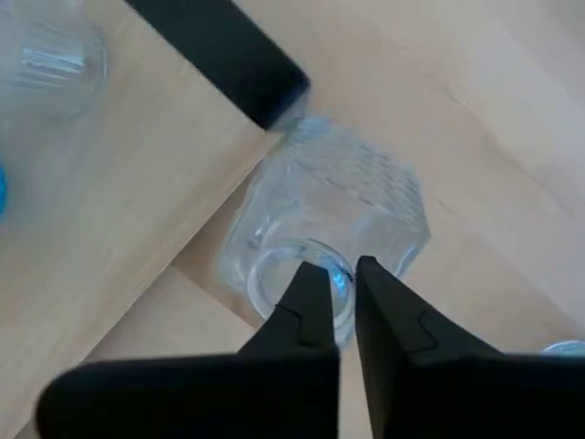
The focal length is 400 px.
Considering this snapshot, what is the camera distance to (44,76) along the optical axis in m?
0.196

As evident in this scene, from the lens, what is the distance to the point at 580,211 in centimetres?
24.8

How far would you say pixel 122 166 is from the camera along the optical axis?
0.670 feet

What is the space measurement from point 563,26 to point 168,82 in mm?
228

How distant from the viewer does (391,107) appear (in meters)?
0.236

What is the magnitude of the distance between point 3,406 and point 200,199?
17.5 centimetres

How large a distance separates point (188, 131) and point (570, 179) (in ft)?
0.770

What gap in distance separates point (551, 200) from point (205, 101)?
0.221 meters

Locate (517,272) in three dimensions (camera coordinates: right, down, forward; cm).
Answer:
(15.0, 3.5, 25.7)

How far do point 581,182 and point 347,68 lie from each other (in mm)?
165

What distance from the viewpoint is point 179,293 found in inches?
10.38

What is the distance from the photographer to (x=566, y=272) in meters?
0.256

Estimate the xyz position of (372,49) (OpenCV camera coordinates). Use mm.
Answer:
(47, -100, 230)

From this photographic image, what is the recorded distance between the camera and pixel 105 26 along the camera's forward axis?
191mm

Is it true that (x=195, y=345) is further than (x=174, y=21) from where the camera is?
Yes

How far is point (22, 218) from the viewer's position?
21.1 centimetres

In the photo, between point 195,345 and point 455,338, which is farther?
point 195,345

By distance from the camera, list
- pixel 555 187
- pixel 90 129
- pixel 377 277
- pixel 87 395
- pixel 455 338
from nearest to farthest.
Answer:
pixel 87 395 < pixel 455 338 < pixel 377 277 < pixel 90 129 < pixel 555 187

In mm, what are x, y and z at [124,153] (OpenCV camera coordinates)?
(-86, -34, 203)

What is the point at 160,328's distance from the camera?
0.883ft

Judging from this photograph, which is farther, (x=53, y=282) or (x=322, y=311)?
(x=53, y=282)

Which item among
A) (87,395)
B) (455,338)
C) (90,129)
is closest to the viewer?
(87,395)

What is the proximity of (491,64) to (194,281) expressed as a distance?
0.230 m
